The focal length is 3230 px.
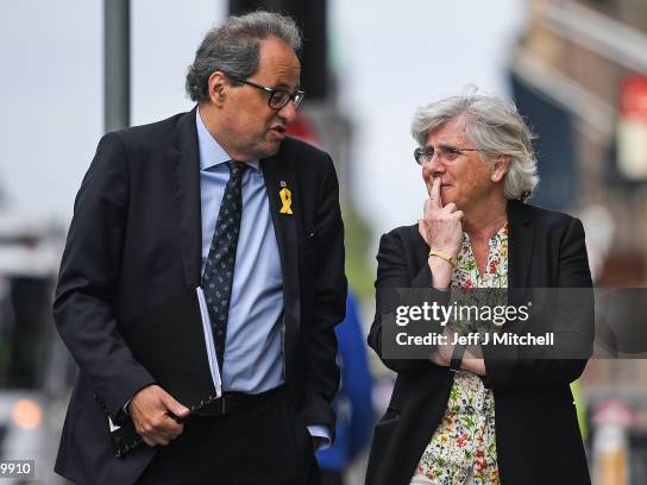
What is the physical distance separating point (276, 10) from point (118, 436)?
8.92 metres

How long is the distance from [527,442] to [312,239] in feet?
3.13

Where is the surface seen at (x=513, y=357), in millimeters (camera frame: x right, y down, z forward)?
(480, 291, 8189)

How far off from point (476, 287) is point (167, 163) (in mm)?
887

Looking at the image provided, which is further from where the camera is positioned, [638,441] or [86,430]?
[638,441]

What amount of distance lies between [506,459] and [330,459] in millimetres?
3457

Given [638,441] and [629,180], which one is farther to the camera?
[629,180]

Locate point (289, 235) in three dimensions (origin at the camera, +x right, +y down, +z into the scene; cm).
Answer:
(-9, -2, 866)

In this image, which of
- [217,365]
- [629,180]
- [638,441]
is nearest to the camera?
[217,365]

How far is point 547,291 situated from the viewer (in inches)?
331

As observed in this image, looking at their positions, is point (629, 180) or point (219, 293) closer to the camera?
point (219, 293)

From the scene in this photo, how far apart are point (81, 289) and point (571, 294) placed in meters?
1.27

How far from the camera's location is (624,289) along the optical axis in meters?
9.06

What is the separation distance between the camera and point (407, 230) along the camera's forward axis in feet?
28.6

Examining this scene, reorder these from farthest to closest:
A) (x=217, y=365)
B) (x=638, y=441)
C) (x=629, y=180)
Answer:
(x=629, y=180)
(x=638, y=441)
(x=217, y=365)

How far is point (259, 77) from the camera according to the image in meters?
8.48

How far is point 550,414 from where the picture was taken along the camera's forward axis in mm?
8353

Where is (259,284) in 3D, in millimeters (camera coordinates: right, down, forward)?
(-167, 111, 8507)

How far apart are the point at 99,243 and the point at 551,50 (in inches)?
2007

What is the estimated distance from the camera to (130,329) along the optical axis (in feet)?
27.6

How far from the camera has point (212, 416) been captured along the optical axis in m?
8.41

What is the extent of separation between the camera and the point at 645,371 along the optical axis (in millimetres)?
23724

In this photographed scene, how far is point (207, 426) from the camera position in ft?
27.7
